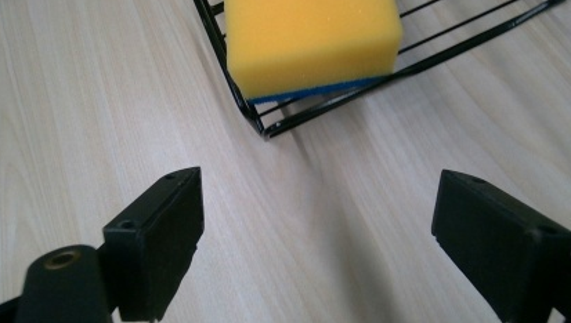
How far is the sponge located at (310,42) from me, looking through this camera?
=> I'd estimate 119mm.
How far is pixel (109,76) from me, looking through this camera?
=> I'd estimate 216mm.
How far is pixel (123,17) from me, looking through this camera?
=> I'd estimate 228mm.
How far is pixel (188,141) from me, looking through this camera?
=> I'd estimate 193mm.
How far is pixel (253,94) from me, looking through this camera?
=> I'd estimate 140mm.
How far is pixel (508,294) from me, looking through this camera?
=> I'd estimate 66mm.
